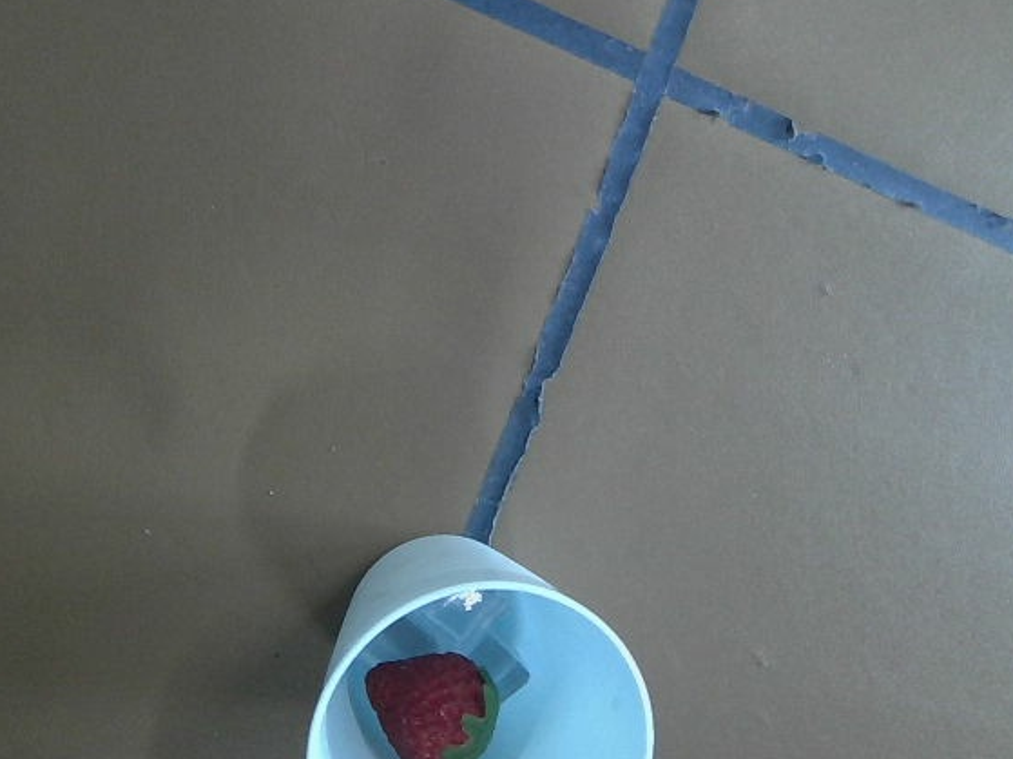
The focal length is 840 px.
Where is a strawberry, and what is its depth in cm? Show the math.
Location: (435, 703)
Endpoints: (387, 738), (493, 685)
Size in pixels = √((493 - 387)² + (738 - 685)²) = 119 px
Real size ≈ 3.3 cm
Distance from the camera = focal length × real size / size in pixels = 840 × 3.3 / 119 = 23.3 cm
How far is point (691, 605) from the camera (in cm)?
27.9
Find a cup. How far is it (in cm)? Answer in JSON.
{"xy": [569, 754], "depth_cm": 21.9}
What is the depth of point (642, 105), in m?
0.263
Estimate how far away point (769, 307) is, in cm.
27.4
